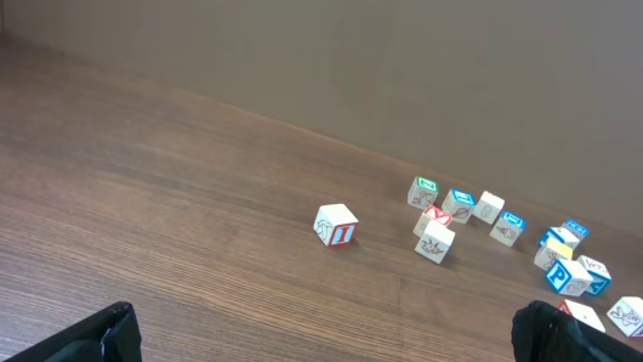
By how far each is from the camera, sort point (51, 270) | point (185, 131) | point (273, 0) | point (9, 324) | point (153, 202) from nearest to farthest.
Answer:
point (9, 324), point (51, 270), point (153, 202), point (185, 131), point (273, 0)

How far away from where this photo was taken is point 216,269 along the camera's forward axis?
32.6 cm

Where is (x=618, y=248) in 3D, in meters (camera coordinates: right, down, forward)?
(0.458, 0.104, 0.586)

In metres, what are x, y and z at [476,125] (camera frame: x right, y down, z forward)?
(0.236, -0.084, 0.591)

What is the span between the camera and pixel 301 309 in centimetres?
31.5

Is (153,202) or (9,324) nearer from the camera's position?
(9,324)

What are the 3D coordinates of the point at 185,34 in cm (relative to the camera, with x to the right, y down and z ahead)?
(-19.8, -21.3, 58.0)

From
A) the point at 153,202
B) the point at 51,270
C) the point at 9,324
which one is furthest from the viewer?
the point at 153,202

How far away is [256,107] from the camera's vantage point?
2.039 ft

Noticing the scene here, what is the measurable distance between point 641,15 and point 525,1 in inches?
5.88

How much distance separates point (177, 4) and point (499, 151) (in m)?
0.523

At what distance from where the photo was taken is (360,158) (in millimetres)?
592

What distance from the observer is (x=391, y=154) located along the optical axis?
63.1cm

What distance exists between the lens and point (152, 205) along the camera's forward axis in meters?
0.370

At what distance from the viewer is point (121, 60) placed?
0.611 m

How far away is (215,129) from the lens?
0.537 m

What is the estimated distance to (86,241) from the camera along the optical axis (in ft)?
1.029

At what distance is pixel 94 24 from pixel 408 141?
50.2 cm

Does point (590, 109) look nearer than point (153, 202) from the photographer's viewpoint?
No

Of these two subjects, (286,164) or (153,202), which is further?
(286,164)

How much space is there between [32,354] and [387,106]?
56.5 centimetres

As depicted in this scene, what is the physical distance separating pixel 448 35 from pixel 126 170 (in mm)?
436

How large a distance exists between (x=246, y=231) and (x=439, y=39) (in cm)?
37.4
